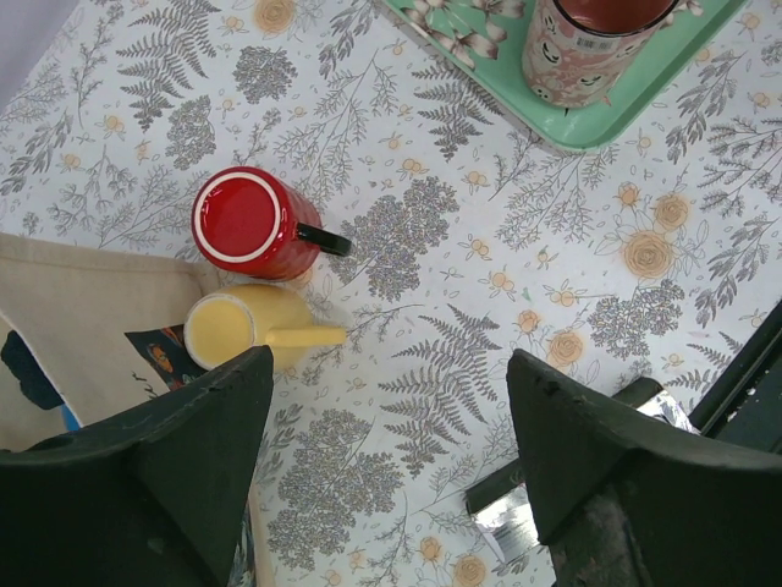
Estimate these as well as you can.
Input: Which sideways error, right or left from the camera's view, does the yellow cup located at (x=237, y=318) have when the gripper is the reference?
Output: left
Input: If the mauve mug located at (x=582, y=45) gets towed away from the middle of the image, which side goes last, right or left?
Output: left
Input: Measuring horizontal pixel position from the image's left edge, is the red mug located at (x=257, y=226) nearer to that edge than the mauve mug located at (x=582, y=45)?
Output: yes
